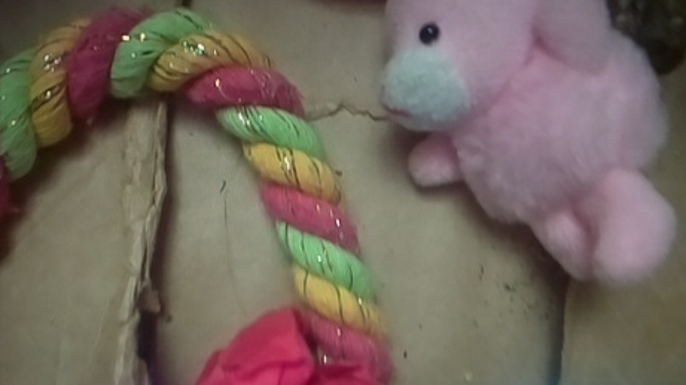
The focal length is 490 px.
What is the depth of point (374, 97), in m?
0.124
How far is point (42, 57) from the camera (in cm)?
9.9
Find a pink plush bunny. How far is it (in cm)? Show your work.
Location: (539, 106)
Edges: (408, 129), (608, 19)
Size in the image = sqrt((608 - 408)^2 + (129 - 19)^2) = 228 px
Physical size ≈ 4.3 cm
Depth = focal length * physical size / size in the image = 490 * 4.3 / 228 = 9.2 cm
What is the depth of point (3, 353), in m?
0.112
